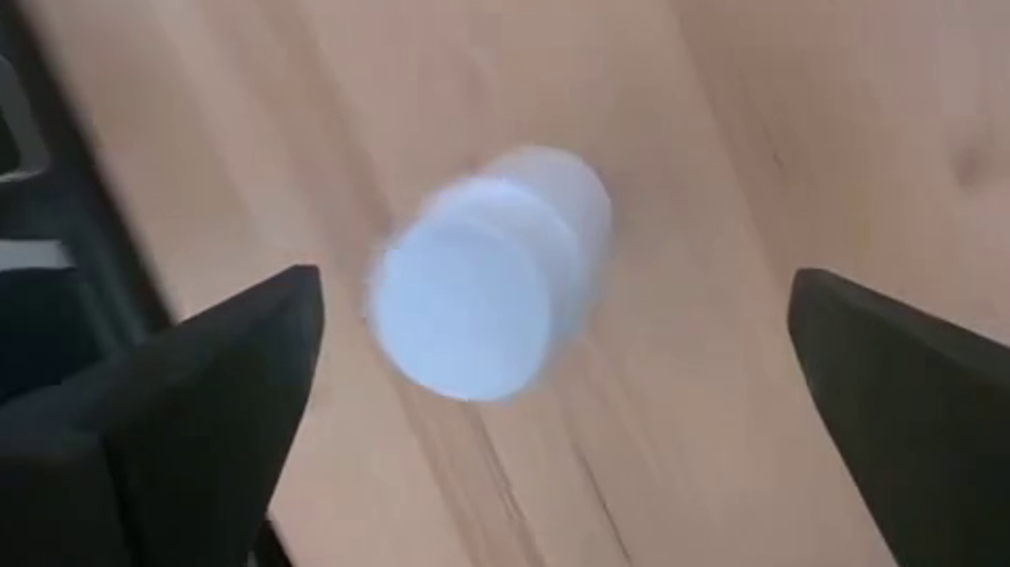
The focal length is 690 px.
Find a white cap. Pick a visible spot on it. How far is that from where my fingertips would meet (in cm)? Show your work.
Where the fingertips would meet: pixel (570, 307), depth ~ 10.9 cm
White cap: pixel (485, 273), depth ~ 12.4 cm
Ahead = object depth - fingertip depth = 12.4 - 10.9 = 1.5 cm
Right of the fingertips ~ -1.4 cm
Down from the fingertips ~ -0.3 cm
Total distance = sqrt(ahead**2 + right**2 + down**2) = sqrt(1.5**2 + (-1.4)**2 + (-0.3)**2) = 2.1 cm
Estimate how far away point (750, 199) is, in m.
0.175
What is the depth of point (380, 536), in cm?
23.4
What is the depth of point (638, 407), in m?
0.196
